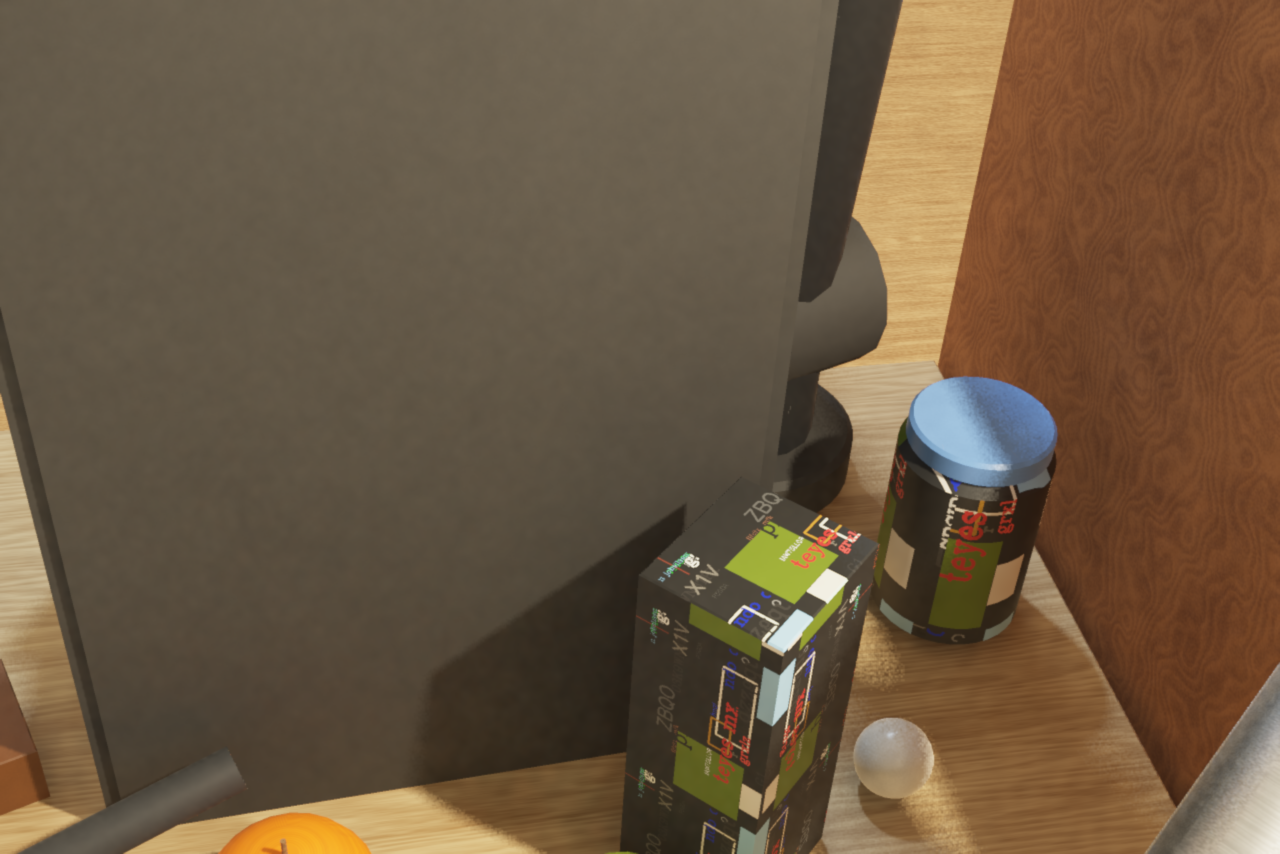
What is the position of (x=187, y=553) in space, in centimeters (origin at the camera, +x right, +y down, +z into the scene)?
(-19.0, 5.3, 67.5)

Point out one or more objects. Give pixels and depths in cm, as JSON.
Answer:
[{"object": "box", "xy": [743, 678], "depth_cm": 64.1}, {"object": "ball", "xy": [893, 758], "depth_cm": 79.1}]

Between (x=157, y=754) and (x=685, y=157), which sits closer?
(x=685, y=157)

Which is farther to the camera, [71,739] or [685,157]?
[71,739]

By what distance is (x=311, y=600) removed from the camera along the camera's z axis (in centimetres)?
71.0

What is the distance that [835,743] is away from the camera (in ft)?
2.43

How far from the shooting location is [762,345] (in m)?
0.68

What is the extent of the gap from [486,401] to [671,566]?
10.2 centimetres

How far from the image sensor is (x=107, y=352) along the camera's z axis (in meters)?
0.60

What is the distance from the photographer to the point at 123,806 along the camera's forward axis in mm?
708

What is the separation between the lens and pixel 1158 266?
81.2 cm

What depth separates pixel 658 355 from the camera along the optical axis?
0.67 metres

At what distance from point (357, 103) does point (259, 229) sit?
0.06 metres

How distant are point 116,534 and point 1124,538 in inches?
20.54

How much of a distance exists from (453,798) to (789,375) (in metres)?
0.30

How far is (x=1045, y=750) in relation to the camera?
0.84m

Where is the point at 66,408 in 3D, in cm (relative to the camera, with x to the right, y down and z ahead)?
(-21.9, -0.7, 61.6)

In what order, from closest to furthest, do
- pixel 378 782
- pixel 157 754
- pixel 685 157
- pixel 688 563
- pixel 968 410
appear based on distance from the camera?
pixel 685 157
pixel 688 563
pixel 157 754
pixel 378 782
pixel 968 410
